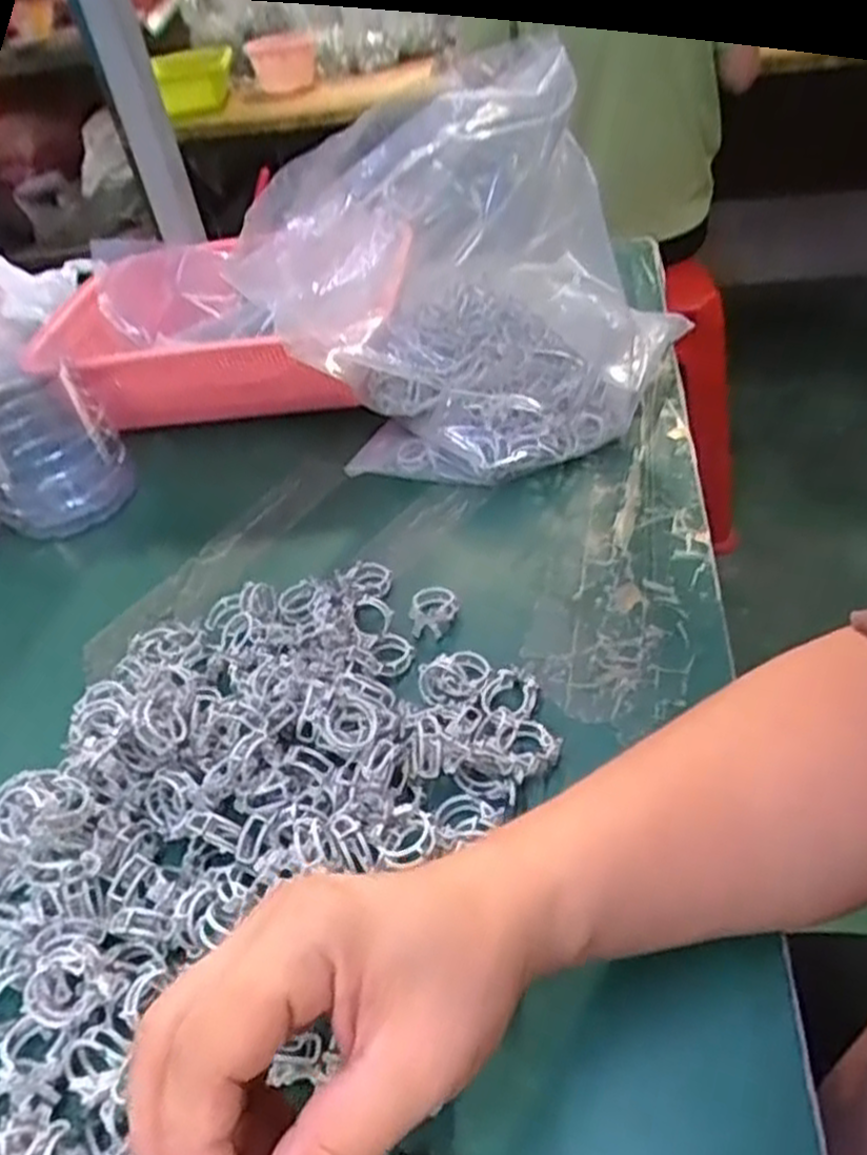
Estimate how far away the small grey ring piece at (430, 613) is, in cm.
45.3
